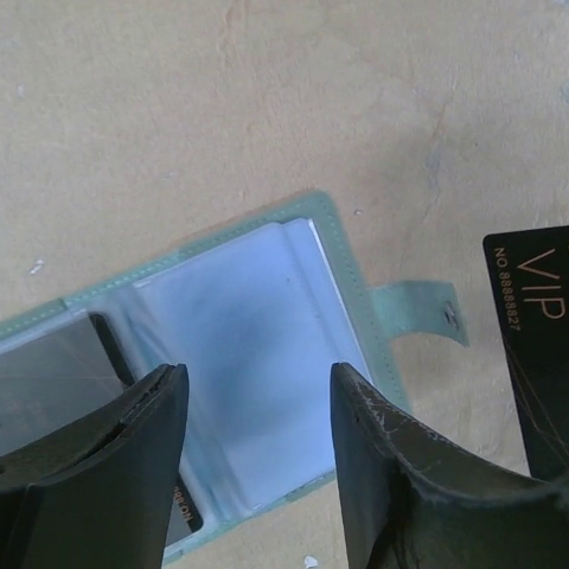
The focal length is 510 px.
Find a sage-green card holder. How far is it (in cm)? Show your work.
Location: (253, 307)
Endpoints: (143, 265), (249, 517)
Span in the image = √((249 − 143)² + (517 − 265)²) = 273 px
Actual span ≈ 10.1 cm
Depth = focal length × actual span ÷ span in the image = 510 × 10.1 ÷ 273 = 18.9 cm
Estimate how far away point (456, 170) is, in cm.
20.2
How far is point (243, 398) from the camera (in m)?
0.188
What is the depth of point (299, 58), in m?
0.187
